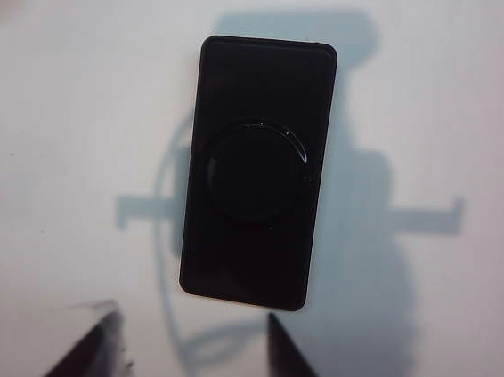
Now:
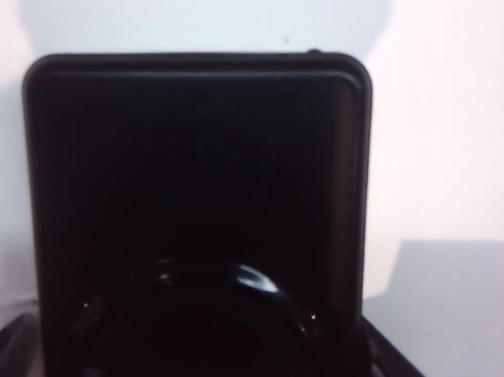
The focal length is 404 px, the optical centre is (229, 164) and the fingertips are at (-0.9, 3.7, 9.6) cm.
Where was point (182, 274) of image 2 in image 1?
[253, 123]
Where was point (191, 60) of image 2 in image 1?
[266, 40]
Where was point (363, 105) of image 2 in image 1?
[332, 64]
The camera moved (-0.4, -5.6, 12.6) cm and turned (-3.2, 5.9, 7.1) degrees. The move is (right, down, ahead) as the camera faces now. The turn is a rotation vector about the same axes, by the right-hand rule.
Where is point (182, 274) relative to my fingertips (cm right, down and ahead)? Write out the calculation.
Match in image 1: (253, 123)
Lens distortion: small
Corrected for the turn = (253, 123) rotated by (3.2, -5.9, -7.1) degrees = (205, 100)
Disparity in y = 100 − 274 = -174 px
Pixels from centre = 100 − 164 = -64 px
Depth = (focal length × move down − pixels from centre × move ahead) / disparity = (404 × (-5.6) − (-64) × 12.6) / (-174) = (-2262.4 − (-806.4)) / (-174) = -1456 / (-174) = 8.4 cm
Right of the camera = (x − centre x) × depth / focal length = (182 − 229) × 8.4 / 404 = -1.0 cm
Down from the camera = (y − centre y) × depth / focal length = (274 − 164) × 8.4 / 404 = 2.3 cm
From the fingertips = (right, down, depth) − fingertips = (-1.0, 2.3, 8.4) − (-0.9, 3.7, 9.6) = (-0.1, -1.4, -1.2) cm
Would the fingertips close on that exact spot? no
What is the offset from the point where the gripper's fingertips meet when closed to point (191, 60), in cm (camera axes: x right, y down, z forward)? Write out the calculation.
Match in image 1: (266, 40)
Lens distortion: small
Corrected for the turn = (266, 40) rotated by (3.2, -5.9, -7.1) degrees = (207, 14)
Disparity in y = 14 − 60 = -46 px
Pixels from centre = 14 − 164 = -150 px
Depth = (focal length × move down − pixels from centre × move ahead) / disparity = (404 × (-5.6) − (-150) × 12.6) / (-46) = (-2262.4 − (-1890)) / (-46) = -372.4 / (-46) = 8.1 cm
Right of the camera = (x − centre x) × depth / focal length = (191 − 229) × 8.1 / 404 = -0.8 cm
Down from the camera = (y − centre y) × depth / focal length = (60 − 164) × 8.1 / 404 = -2.1 cm
From the fingertips = (right, down, depth) − fingertips = (-0.8, -2.1, 8.1) − (-0.9, 3.7, 9.6) = (0.1, -5.8, -1.5) cm
Would the fingertips close on that exact spot? no
